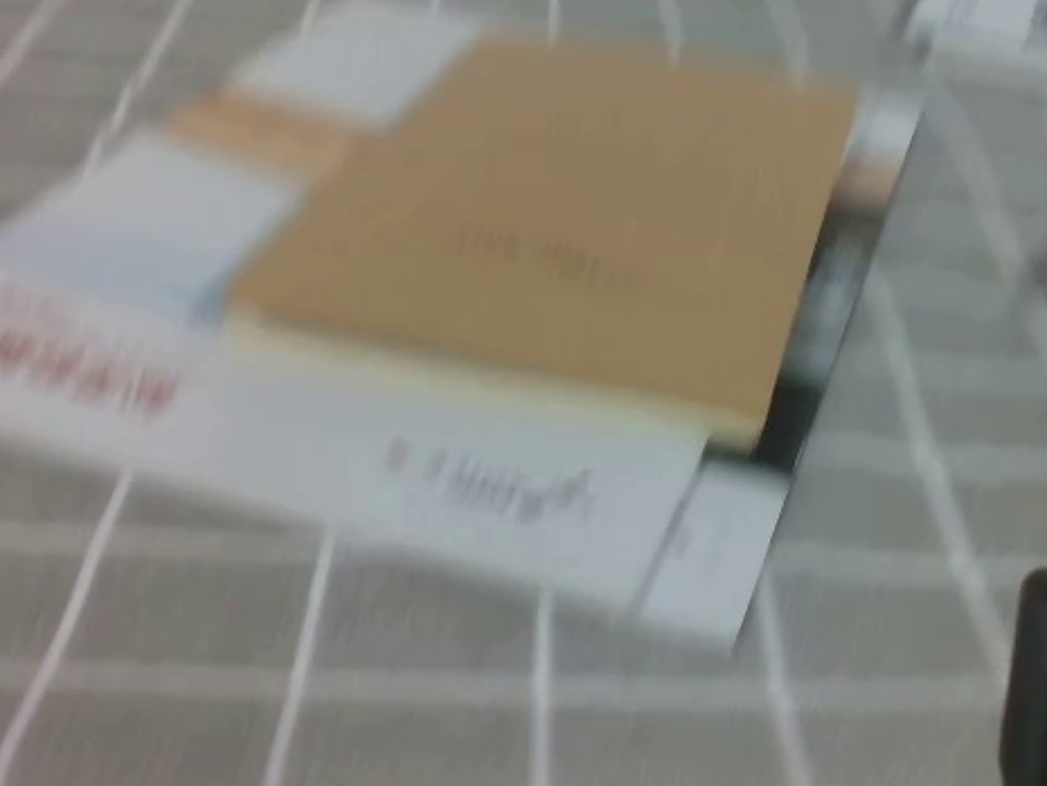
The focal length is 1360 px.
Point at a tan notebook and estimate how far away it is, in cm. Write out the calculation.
Position in the image: (555, 230)
Edge pixels: (360, 153), (805, 267)
Size in pixels = sqrt((805 - 360)**2 + (267 - 153)**2) = 459 px
Physical size ~ 14.0 cm
Distance from the camera = focal length * physical size / size in pixels = 1360 * 14.0 / 459 = 41.5 cm
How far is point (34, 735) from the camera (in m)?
0.260
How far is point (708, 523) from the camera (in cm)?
31.3
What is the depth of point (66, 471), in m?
0.319
